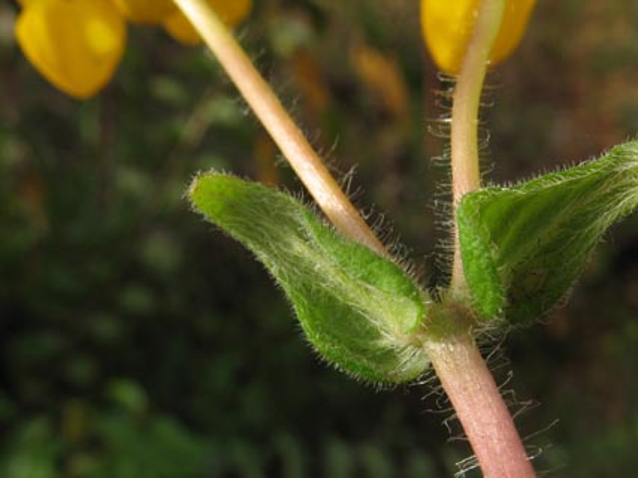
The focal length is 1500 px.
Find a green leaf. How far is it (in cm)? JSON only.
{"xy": [324, 280], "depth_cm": 9.3}
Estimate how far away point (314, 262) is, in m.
0.092
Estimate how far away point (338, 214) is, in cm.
9.4
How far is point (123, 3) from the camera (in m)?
0.118
